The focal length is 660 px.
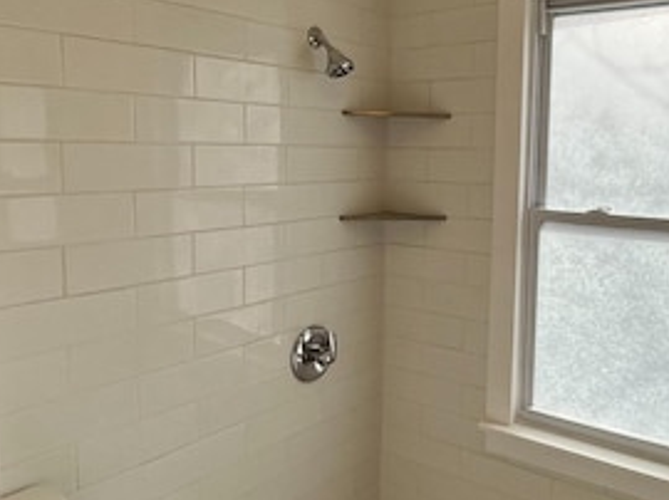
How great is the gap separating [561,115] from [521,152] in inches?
6.8

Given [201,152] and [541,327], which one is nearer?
[201,152]

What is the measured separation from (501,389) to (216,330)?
0.91m

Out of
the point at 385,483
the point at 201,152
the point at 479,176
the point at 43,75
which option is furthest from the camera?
the point at 385,483

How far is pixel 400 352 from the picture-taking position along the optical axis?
233cm

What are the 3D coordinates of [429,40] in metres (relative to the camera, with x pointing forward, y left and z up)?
(2.10, -0.32, 0.69)

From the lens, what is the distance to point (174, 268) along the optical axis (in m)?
1.70

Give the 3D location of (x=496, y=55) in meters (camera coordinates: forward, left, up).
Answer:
(1.95, -0.50, 0.60)

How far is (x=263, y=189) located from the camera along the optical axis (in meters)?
1.89

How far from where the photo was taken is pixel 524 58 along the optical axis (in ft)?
6.17

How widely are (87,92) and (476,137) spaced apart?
1122 mm

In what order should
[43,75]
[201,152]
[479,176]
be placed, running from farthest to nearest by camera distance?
1. [479,176]
2. [201,152]
3. [43,75]

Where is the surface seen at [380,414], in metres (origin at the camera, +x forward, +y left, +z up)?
(2.41, -0.18, -0.60)

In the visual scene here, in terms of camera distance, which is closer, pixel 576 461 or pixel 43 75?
pixel 43 75

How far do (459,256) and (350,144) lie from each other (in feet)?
1.67

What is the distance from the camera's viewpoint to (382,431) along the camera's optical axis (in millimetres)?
2421

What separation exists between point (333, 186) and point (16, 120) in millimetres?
959

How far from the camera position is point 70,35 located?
1443 millimetres

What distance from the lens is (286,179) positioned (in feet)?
6.38

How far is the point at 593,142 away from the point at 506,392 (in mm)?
821

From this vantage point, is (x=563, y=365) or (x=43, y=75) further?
(x=563, y=365)

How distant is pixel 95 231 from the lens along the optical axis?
1.53m

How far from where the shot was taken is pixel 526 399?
6.84 feet
